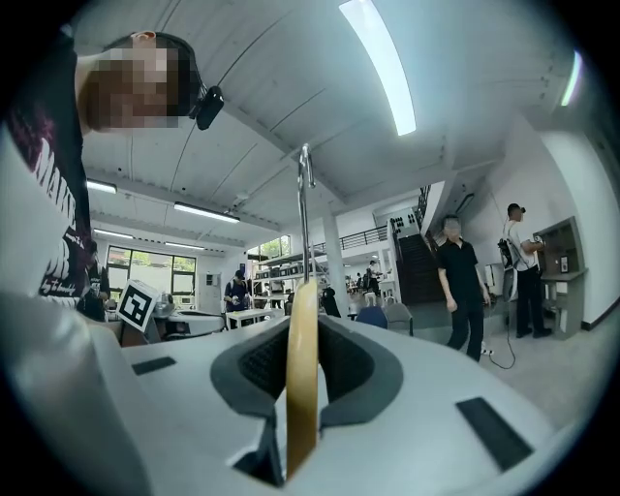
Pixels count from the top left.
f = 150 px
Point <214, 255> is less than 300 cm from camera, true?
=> no
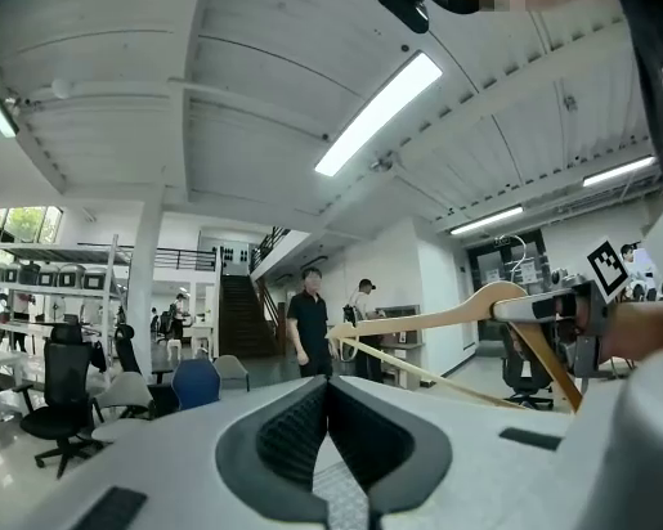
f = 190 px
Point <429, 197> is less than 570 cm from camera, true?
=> yes
